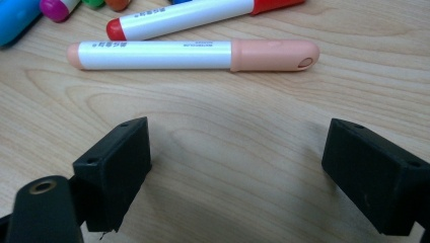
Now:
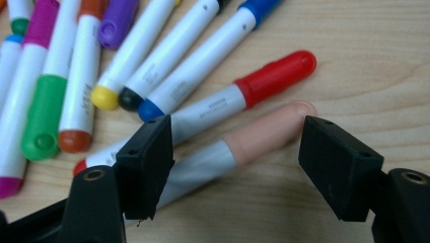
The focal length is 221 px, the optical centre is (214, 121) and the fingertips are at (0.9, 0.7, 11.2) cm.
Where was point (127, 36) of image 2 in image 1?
out of view
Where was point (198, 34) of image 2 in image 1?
out of view
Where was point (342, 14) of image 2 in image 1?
out of view
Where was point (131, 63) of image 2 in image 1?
out of view
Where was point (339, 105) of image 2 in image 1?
[330, 36]
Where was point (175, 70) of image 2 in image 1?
out of view
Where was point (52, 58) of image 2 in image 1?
out of view
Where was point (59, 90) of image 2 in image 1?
out of view
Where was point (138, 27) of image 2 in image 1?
out of view
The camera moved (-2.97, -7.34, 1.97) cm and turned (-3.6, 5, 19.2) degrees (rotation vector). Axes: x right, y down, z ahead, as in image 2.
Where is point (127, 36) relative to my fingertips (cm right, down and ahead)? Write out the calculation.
In image 1: out of view, so can't triangulate
Estimated depth: about 13.7 cm
Right of the camera = (x - centre x) * depth / focal length = (127 - 214) * 13.7 / 221 = -5.4 cm
Down from the camera = (y - centre y) * depth / focal length = (36 - 121) * 13.7 / 221 = -5.3 cm
From the fingertips = (right, down, depth) - fingertips = (-5.4, -5.3, 13.7) - (0.9, 0.7, 11.2) = (-6.3, -6.0, 2.5) cm
Between the fingers? no
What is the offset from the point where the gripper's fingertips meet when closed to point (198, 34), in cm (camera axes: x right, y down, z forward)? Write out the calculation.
In image 1: out of view, so can't triangulate
Estimated depth: about 14.0 cm
Right of the camera = (x - centre x) * depth / focal length = (198 - 214) * 14.0 / 221 = -1.0 cm
Down from the camera = (y - centre y) * depth / focal length = (34 - 121) * 14.0 / 221 = -5.5 cm
From the fingertips = (right, down, depth) - fingertips = (-1.0, -5.5, 14.0) - (0.9, 0.7, 11.2) = (-1.9, -6.2, 2.8) cm
Between the fingers? no
